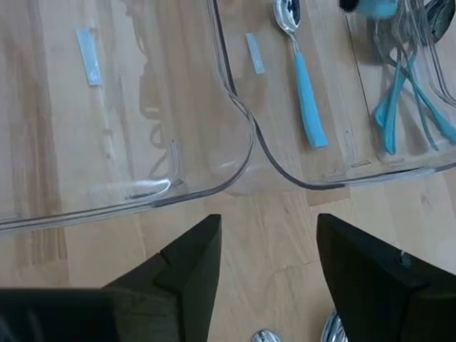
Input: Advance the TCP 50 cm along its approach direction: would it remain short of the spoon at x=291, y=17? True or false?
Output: False
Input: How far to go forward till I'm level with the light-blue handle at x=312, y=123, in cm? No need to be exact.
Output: 18 cm along the approach axis.
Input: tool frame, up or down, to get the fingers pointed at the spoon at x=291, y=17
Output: Move up.
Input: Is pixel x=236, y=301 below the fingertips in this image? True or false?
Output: True.
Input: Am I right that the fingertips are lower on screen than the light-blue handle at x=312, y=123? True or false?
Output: True.
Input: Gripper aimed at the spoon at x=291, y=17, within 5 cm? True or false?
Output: False
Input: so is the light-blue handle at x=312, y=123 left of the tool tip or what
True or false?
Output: False
